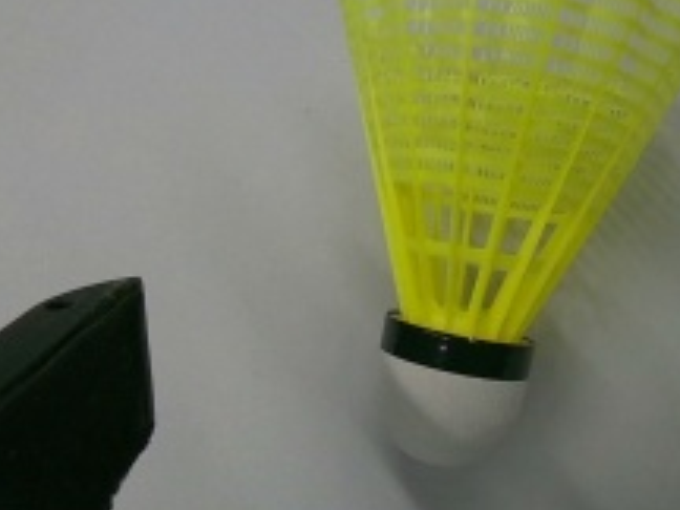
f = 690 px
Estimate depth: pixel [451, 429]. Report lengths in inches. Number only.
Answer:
4
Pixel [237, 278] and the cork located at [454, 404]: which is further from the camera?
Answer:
pixel [237, 278]
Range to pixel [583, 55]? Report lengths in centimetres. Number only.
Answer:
10
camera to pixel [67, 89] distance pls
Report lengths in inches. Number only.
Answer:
7
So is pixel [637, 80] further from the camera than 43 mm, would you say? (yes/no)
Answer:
yes
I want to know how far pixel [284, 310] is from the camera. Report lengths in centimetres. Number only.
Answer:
15
